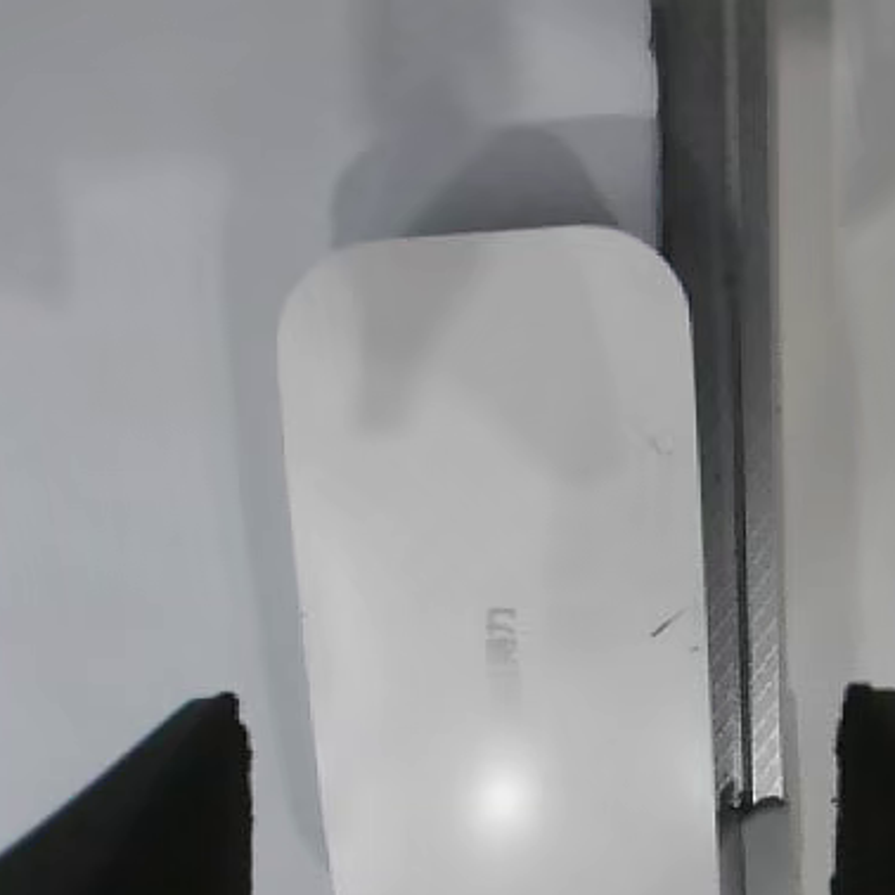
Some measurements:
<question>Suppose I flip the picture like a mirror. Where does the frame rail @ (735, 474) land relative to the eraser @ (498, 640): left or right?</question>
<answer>Left</answer>
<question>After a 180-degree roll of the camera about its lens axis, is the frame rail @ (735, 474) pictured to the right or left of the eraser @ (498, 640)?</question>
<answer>Left</answer>
